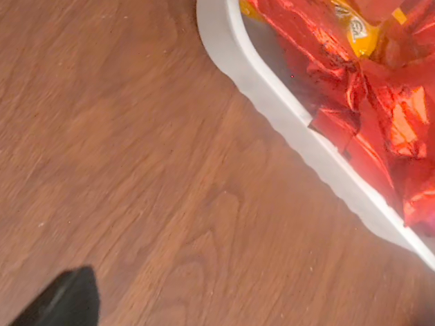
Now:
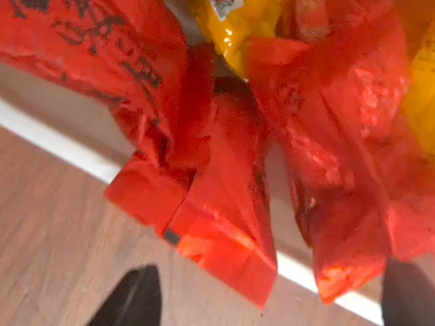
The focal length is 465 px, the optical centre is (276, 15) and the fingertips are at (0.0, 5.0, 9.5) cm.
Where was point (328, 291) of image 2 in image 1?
[409, 211]
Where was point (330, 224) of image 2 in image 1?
[409, 174]
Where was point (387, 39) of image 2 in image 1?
out of view
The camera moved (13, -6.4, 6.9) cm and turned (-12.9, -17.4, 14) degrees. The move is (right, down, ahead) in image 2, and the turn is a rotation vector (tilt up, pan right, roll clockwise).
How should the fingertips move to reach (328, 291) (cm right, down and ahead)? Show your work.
In image 1: (409, 211)
Lens distortion: small
Corrected for the turn = (409, 211) rotated by (12.9, 17.4, -14) degrees = (604, 59)
Disparity in x = 604 - 328 = 276 px
Pixels from centre = 604 - 276 = 328 px
Depth = (focal length * move right - pixels from centre * move ahead) / disparity = (465 * 13 - 328 * 6.9) / 276 = (6045 - 2263.2) / 276 = 3781.8 / 276 = 13.7 cm
Right of the camera: about 1.5 cm
Down from the camera: about 7.6 cm
From the fingertips = (right, down, depth) - fingertips = (1.5, 7.6, 13.7) - (0.0, 5.0, 9.5) = (1.5, 2.6, 4.2) cm
Between the fingers? no
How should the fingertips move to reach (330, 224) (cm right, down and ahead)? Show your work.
In image 1: (409, 174)
Lens distortion: small
Corrected for the turn = (409, 174) rotated by (12.9, 17.4, -14) degrees = (598, 21)
Disparity in x = 598 - 330 = 268 px
Pixels from centre = 598 - 276 = 322 px
Depth = (focal length * move right - pixels from centre * move ahead) / disparity = (465 * 13 - 322 * 6.9) / 268 = (6045 - 2221.8) / 268 = 3823.2 / 268 = 14.3 cm
Right of the camera: about 1.7 cm
Down from the camera: about 6.0 cm
From the fingertips = (right, down, depth) - fingertips = (1.7, 6.0, 14.3) - (0.0, 5.0, 9.5) = (1.7, 1.0, 4.8) cm
Between the fingers? no
